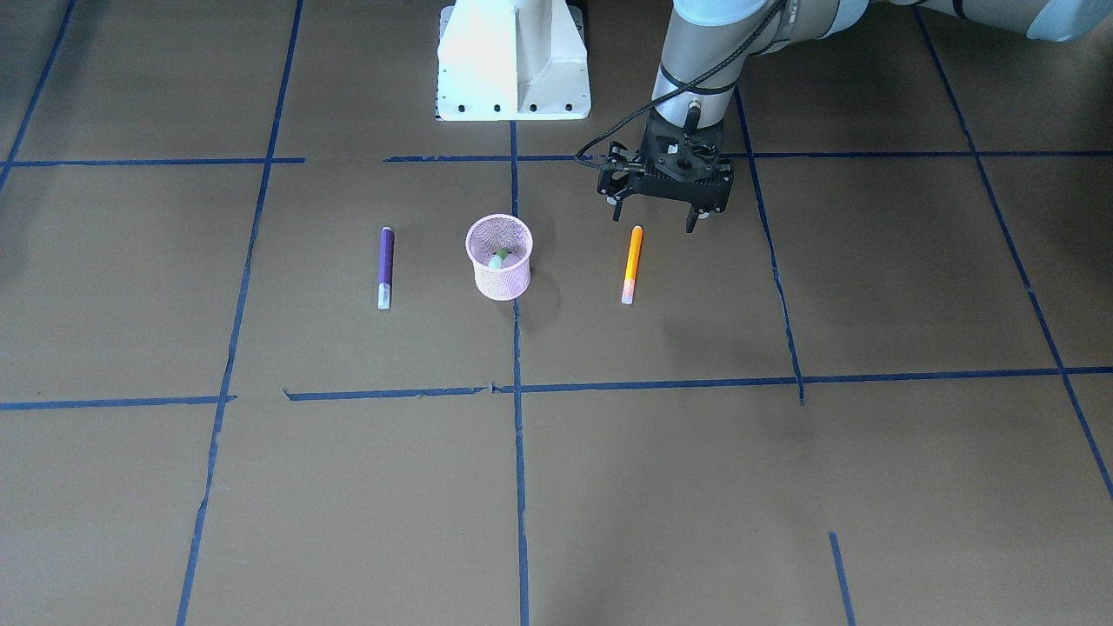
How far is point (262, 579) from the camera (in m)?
0.726
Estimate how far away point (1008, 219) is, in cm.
99.6
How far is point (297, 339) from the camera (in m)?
0.848
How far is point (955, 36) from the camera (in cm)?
117.0
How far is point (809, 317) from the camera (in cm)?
90.0
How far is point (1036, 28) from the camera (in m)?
0.699
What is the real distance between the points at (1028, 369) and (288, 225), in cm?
112.7
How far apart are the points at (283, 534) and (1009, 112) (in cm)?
136.7
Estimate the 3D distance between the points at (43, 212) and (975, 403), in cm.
140.6
